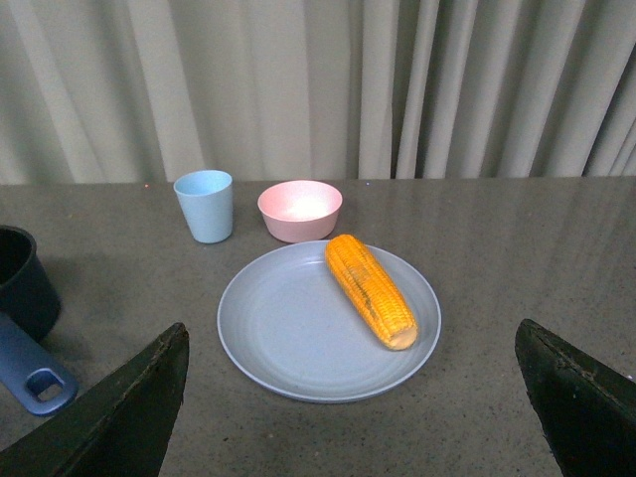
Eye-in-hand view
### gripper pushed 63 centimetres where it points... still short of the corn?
no

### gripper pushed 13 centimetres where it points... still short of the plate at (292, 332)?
yes

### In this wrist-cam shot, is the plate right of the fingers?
no

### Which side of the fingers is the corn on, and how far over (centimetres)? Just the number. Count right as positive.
+3.6

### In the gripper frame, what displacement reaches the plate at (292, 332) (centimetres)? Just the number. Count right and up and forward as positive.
[-3.5, -21.5, +23.2]

